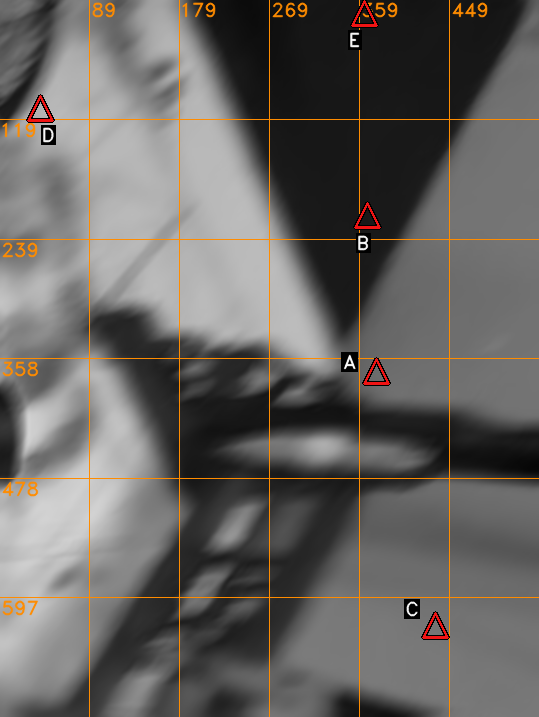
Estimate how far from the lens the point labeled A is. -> I'd say 0.506 m.
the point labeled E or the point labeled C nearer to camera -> Looks like the point labeled C.
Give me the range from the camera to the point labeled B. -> Around 0.530 m.
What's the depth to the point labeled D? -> Around 0.335 m.
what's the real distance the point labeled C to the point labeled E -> About 0.322 m.
